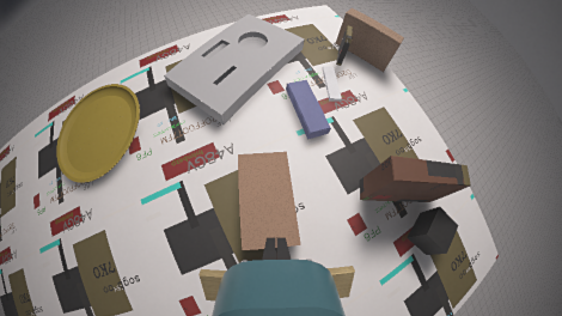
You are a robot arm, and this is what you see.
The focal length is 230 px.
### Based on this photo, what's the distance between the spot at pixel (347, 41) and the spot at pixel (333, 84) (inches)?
2.6

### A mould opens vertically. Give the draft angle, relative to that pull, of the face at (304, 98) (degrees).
90

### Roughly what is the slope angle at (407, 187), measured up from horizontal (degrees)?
89

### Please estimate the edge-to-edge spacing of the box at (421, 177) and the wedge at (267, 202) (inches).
3.1

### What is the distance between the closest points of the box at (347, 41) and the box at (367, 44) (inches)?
0.5

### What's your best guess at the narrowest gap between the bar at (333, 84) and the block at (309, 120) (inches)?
0.9

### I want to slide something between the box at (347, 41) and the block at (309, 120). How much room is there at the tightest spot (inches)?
2.8

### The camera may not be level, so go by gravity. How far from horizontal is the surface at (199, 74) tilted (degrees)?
0

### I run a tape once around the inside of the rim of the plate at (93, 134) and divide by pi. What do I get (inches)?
5.7

